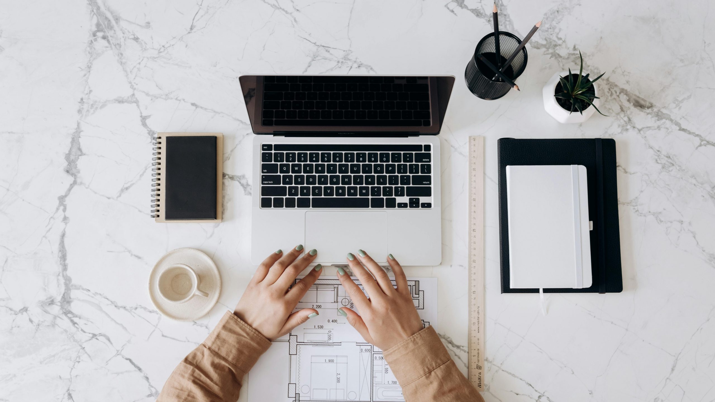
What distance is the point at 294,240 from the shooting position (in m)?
0.91

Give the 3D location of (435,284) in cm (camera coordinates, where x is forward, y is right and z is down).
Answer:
(93, 19, 20)

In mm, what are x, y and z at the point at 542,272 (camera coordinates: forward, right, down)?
(900, 430, 167)

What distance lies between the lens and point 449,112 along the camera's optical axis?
0.97 m

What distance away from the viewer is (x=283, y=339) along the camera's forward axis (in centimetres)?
92

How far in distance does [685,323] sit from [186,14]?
1457mm

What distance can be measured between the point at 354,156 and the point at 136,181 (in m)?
0.55

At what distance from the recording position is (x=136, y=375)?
920 millimetres

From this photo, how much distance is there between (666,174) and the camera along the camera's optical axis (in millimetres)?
970

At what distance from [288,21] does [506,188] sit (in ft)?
2.25

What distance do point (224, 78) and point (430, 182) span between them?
58 cm

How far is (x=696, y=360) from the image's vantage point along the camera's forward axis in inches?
36.9

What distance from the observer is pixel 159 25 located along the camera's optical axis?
98 cm

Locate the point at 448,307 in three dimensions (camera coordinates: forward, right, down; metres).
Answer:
(0.93, 0.22, 0.26)

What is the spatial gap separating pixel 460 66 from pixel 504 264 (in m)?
0.50

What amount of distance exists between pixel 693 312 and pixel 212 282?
1169 millimetres

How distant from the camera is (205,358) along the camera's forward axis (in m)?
0.86

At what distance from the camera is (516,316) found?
3.07 ft
